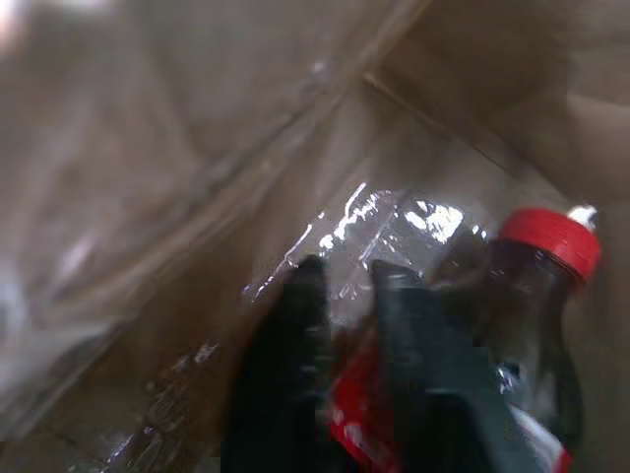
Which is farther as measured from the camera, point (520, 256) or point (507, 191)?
point (507, 191)

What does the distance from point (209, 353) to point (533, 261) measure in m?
0.08

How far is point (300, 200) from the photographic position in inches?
4.85

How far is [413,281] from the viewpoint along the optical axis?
8.5cm

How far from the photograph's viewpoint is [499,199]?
0.13m

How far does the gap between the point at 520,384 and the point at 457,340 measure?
0.02m

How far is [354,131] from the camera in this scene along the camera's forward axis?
13.1 centimetres

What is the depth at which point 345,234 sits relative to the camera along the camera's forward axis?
0.12 m

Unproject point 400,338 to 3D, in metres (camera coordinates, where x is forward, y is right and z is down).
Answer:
(0.069, 0.015, 0.018)

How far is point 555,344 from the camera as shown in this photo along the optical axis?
8.4 cm

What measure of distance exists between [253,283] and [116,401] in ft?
0.15

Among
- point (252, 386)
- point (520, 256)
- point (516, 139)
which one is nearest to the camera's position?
point (252, 386)

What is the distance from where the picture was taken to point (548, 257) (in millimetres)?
91

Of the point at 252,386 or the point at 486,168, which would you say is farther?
the point at 486,168

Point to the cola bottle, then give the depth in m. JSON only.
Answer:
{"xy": [523, 325], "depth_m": 0.085}

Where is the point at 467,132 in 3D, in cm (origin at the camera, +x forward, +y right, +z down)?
(14.4, 5.7, -4.0)

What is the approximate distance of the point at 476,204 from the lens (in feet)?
0.43
